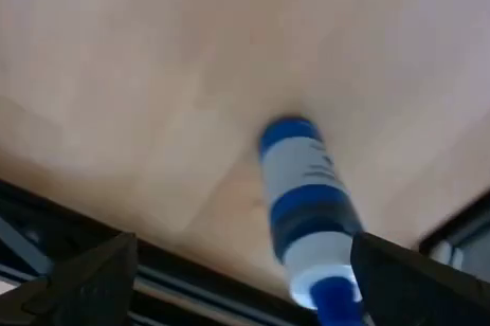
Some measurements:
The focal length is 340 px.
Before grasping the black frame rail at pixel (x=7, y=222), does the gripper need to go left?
yes
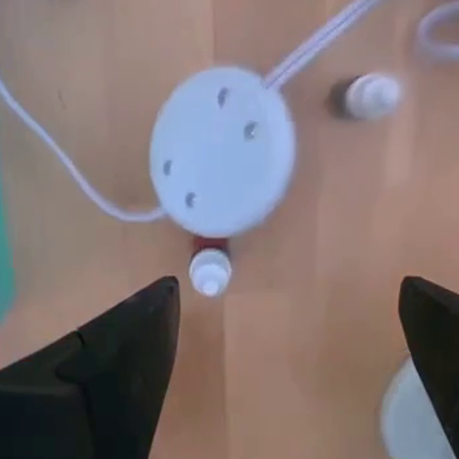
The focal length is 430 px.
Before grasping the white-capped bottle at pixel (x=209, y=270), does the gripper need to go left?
yes
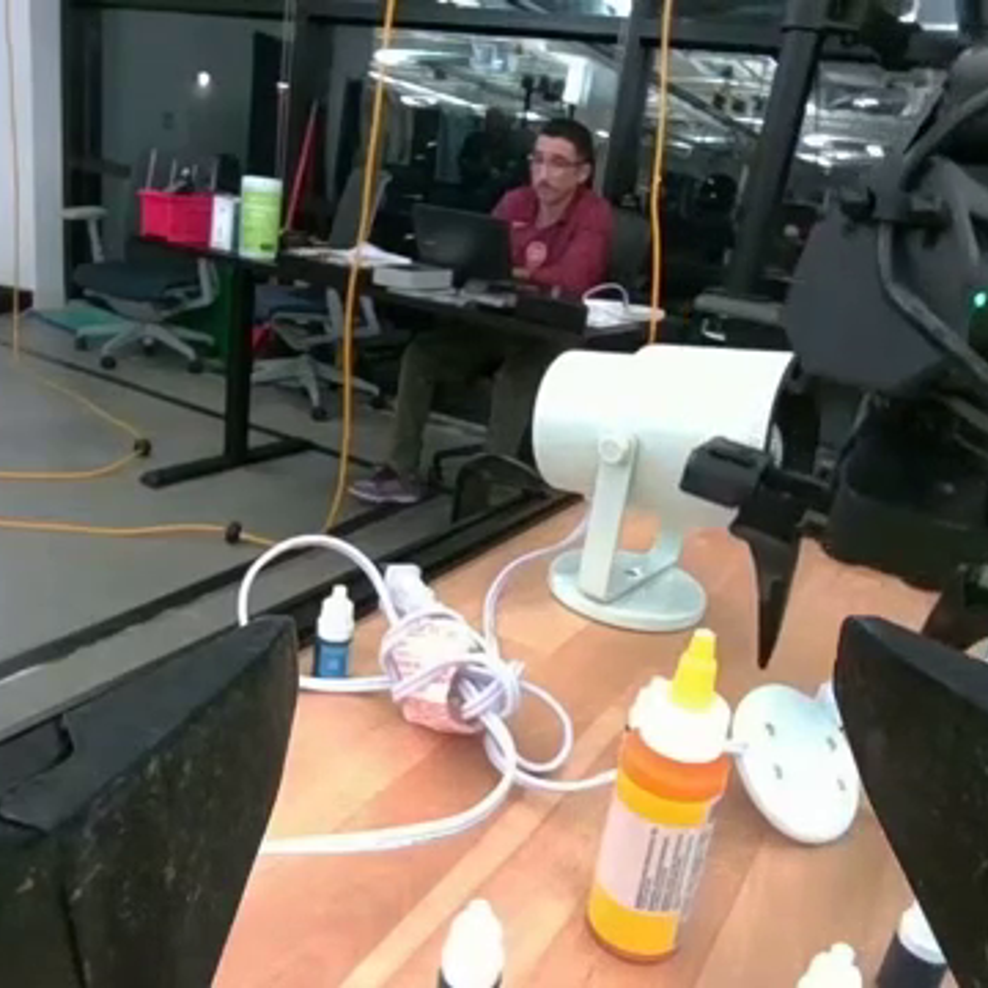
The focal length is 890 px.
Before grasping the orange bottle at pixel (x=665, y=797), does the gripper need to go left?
no
